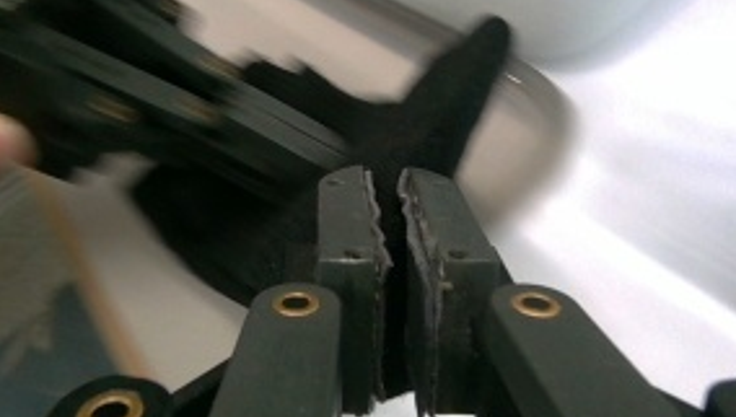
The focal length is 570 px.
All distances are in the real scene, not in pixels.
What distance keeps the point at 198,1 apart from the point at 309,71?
12.1 cm

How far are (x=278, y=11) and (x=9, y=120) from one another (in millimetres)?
172

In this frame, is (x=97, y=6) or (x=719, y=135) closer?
(x=97, y=6)

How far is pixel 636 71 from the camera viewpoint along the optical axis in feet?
0.672

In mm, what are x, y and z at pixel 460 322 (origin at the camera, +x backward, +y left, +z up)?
(-76, -12, -15)

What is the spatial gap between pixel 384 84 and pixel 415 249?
5.87 inches

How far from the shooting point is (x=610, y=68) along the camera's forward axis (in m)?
0.208

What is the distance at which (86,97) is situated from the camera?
12.6 cm

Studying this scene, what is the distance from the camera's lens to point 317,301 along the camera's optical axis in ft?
0.229

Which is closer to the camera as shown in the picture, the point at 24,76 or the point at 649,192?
the point at 24,76

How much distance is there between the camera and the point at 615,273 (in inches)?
6.40

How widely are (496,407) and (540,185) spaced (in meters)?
0.125

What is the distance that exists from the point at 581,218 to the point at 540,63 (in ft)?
0.225

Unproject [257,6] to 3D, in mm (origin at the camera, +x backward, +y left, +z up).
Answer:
(-280, 56, 103)

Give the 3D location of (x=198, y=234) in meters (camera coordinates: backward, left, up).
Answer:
(-0.186, 0.057, -0.009)

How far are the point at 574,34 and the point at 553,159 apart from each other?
0.047 metres

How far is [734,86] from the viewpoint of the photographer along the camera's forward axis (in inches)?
7.58

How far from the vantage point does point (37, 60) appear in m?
0.119

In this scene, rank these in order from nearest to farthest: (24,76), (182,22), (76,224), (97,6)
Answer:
(24,76) → (97,6) → (182,22) → (76,224)

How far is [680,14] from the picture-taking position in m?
0.218

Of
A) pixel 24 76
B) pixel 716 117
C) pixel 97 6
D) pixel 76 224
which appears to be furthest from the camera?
pixel 76 224

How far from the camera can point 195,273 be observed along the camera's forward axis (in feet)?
0.620

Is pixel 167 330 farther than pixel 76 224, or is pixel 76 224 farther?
pixel 76 224
